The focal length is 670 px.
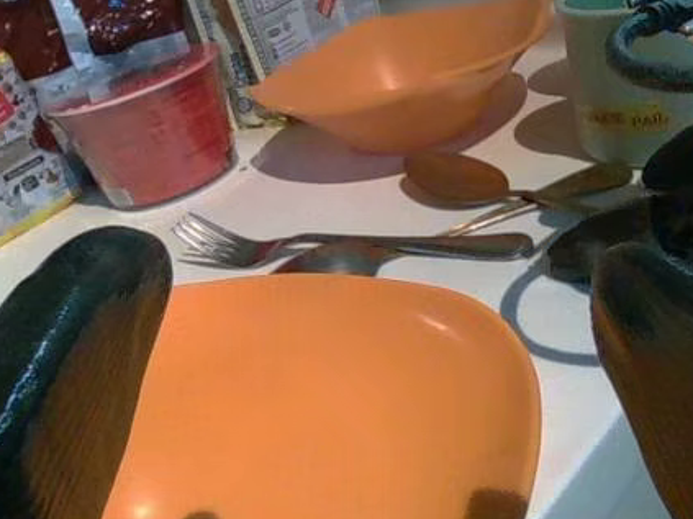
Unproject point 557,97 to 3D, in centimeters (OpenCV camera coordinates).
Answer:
(13.3, -10.2, 41.7)

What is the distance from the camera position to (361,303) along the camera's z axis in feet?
0.876

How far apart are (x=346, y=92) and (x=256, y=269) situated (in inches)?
7.41

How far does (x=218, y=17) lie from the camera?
49.8 cm

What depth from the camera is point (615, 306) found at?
96 mm

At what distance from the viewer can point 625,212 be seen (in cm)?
27.5

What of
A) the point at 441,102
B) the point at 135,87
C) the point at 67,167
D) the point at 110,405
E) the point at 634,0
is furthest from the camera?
the point at 67,167

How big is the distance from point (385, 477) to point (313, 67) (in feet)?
1.110

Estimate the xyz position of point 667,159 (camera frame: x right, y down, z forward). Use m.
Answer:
(0.111, -0.035, 0.233)

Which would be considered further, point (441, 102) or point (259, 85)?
point (259, 85)

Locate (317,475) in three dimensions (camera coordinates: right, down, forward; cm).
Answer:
(-0.9, 6.6, 20.9)

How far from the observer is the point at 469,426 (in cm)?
20.2

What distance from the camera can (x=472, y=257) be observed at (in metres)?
0.293

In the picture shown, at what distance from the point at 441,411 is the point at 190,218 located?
21.3cm

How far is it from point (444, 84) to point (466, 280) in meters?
0.115

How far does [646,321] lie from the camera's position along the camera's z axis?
0.291 ft

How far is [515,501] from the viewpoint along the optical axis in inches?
6.92

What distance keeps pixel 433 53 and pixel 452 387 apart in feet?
1.066

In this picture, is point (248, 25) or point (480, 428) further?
point (248, 25)

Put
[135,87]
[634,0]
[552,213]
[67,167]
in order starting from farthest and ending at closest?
[67,167] > [135,87] > [552,213] > [634,0]

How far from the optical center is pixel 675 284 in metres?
0.084

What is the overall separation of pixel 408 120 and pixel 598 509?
0.224 m

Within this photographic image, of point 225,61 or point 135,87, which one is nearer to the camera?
point 135,87
